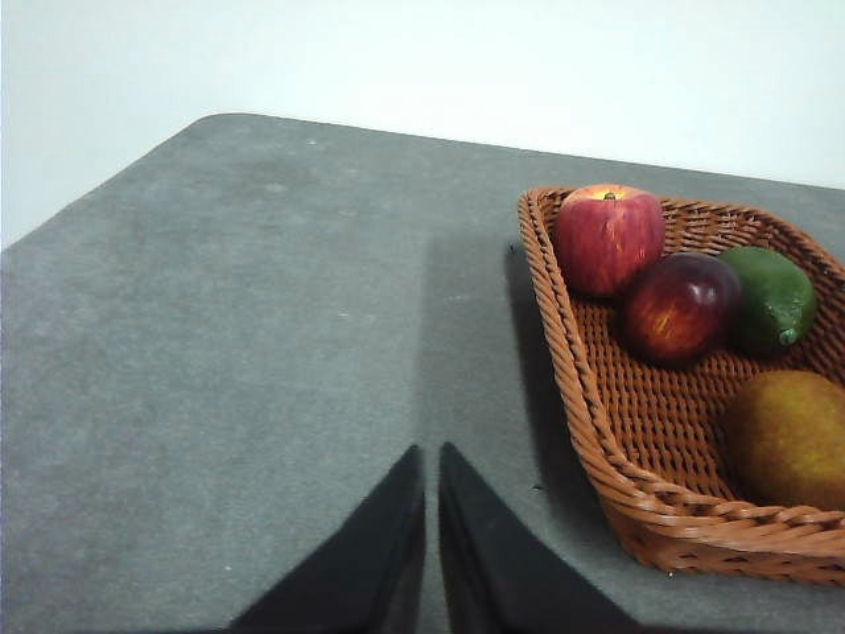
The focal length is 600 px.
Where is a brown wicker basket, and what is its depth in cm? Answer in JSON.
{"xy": [577, 374], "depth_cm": 24.8}
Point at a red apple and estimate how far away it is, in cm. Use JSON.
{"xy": [608, 237], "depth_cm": 36.1}
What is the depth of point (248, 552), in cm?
22.7
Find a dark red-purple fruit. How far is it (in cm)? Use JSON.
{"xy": [676, 308], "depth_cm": 31.8}
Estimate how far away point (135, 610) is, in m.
0.20
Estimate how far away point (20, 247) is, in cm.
39.0
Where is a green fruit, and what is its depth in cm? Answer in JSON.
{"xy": [773, 297], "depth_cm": 33.7}
